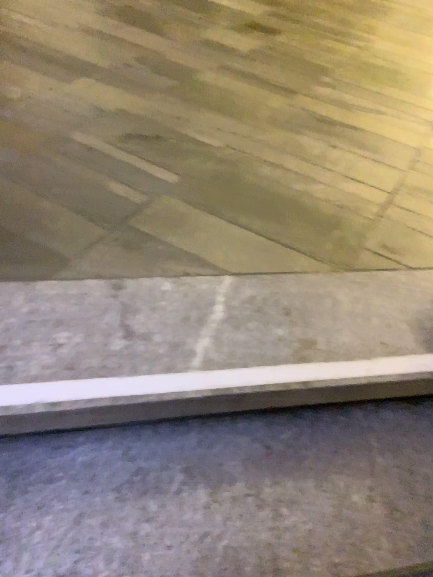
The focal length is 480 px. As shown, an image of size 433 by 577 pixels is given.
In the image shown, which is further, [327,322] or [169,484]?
[327,322]

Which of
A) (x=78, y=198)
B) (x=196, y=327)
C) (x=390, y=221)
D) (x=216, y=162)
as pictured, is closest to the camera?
(x=196, y=327)

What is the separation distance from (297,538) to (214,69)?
2141mm

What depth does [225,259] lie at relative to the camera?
1.31 meters

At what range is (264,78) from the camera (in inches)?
94.9

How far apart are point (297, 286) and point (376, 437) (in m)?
0.42

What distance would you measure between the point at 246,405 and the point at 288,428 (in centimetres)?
14

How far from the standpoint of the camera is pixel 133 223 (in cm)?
138

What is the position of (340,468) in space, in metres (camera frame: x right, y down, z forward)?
(0.28, 0.41, 1.07)

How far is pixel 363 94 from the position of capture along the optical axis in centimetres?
246

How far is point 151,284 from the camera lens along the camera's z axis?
1.20 metres

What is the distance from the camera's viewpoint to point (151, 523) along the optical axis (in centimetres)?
93

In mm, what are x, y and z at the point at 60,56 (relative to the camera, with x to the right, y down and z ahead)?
(-715, -1045, 2230)

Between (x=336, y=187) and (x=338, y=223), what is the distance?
0.23m

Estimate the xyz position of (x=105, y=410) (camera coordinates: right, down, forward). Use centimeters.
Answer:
(-22, 26, 97)

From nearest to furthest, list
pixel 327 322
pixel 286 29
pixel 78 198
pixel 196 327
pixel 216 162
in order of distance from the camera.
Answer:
pixel 196 327 < pixel 327 322 < pixel 78 198 < pixel 216 162 < pixel 286 29

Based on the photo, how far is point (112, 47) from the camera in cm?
243

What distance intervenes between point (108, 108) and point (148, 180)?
54 centimetres

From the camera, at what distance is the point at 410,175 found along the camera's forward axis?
1861 millimetres

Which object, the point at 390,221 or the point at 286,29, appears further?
the point at 286,29

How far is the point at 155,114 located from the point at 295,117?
619 mm

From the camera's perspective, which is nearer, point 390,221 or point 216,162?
point 390,221

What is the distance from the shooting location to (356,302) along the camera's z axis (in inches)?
49.6
